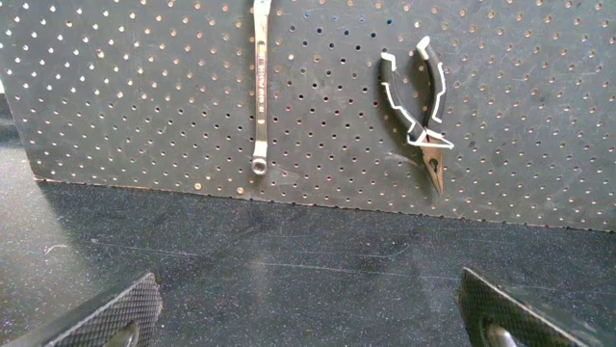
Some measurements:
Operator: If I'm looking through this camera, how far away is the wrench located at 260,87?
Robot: ~31.7cm.
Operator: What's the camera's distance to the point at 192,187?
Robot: ~38.3cm.
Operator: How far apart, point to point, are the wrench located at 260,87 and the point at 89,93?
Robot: ~19.0cm.
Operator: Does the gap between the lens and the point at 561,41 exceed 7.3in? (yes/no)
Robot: Yes.
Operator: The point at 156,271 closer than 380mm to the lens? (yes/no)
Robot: Yes.
